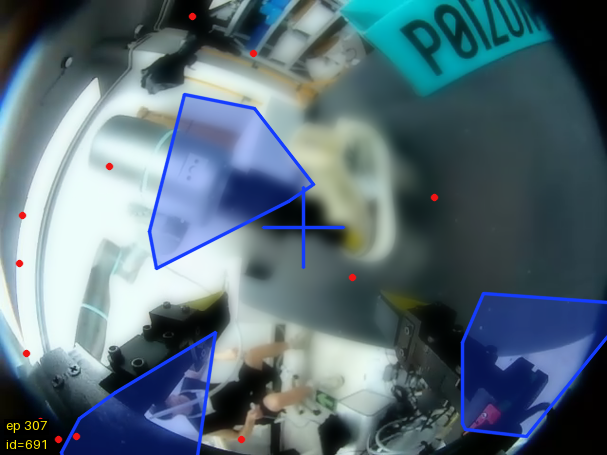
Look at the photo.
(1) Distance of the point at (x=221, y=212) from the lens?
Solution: 19.6 cm.
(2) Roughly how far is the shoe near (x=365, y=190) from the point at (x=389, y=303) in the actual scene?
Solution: 19.1 cm.
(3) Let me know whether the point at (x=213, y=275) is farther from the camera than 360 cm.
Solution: No.
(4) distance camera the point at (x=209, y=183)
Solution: 17.2 cm.
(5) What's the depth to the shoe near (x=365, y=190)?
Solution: 25.8 cm.
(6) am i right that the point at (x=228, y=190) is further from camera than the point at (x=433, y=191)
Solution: No.
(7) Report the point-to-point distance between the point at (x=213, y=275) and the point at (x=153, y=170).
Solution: 149.4 cm.
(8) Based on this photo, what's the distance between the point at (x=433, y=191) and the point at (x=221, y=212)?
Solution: 26.0 cm.
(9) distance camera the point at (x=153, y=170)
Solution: 15.1 cm.
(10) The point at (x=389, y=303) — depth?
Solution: 9.2 cm.
